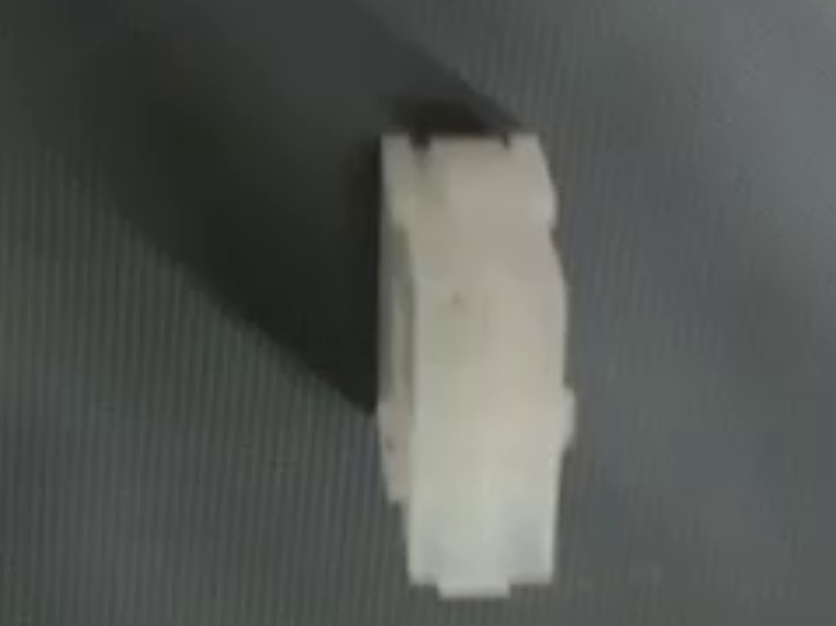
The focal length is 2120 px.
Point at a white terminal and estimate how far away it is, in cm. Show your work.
Location: (470, 354)
Edges: (475, 124), (475, 596)
Span in the image = 596 - 124 = 472 px
Actual span ~ 3.3 cm
Distance from the camera = focal length * actual span / span in the image = 2120 * 3.3 / 472 = 14.8 cm
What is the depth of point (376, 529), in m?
0.163
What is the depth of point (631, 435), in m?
0.159
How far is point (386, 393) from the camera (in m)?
0.153
